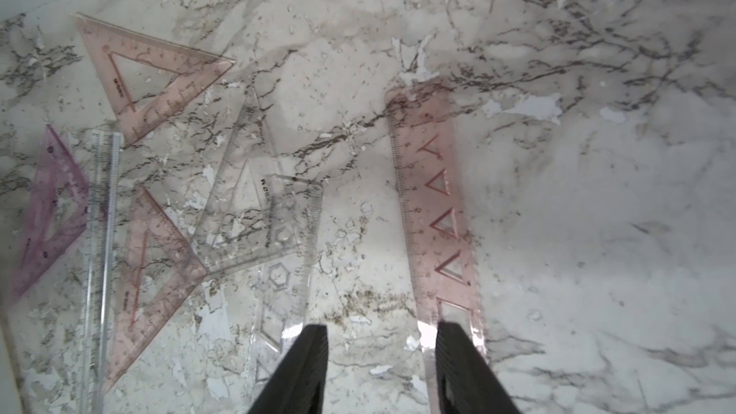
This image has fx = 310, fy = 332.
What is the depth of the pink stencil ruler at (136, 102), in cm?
18.0
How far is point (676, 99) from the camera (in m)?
0.12
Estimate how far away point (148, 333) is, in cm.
19.0
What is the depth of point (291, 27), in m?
0.16
